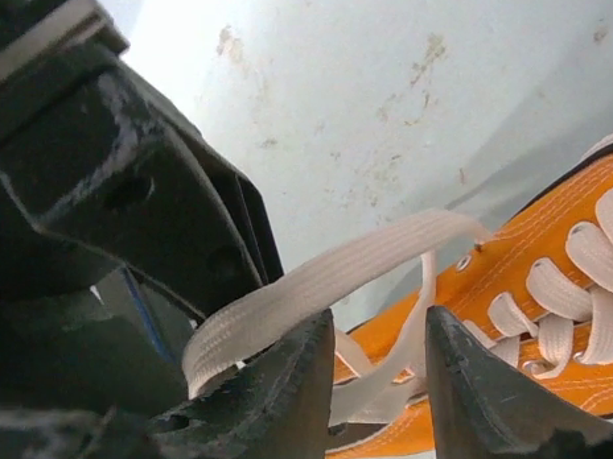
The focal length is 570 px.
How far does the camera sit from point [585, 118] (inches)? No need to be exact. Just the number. 8
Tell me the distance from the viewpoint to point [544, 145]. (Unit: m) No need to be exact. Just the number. 0.21
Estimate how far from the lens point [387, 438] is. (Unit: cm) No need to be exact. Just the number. 23
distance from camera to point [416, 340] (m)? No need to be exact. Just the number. 0.18
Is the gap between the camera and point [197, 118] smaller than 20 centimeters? Nope
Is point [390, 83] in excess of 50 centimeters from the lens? Nope
